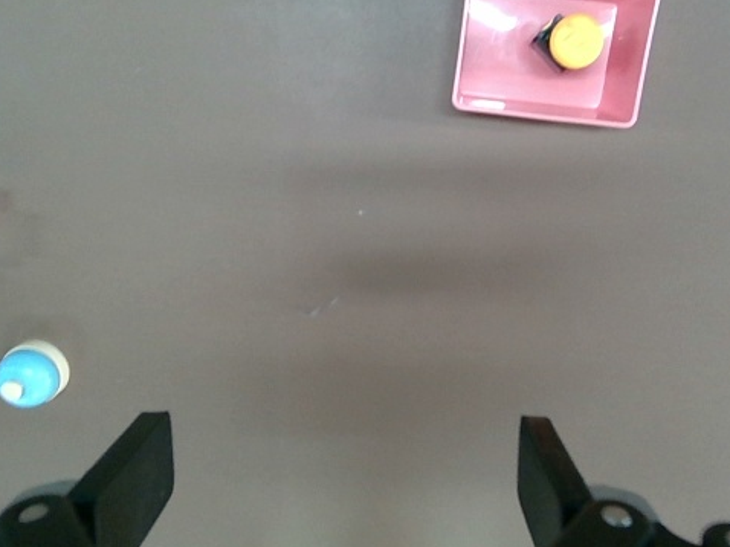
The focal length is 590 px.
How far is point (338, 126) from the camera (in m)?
0.533
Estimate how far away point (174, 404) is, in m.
0.605
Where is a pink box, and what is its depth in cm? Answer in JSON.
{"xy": [503, 77], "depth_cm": 51.8}
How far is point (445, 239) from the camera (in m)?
0.554
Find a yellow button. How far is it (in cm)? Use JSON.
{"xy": [578, 34], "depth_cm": 43.1}
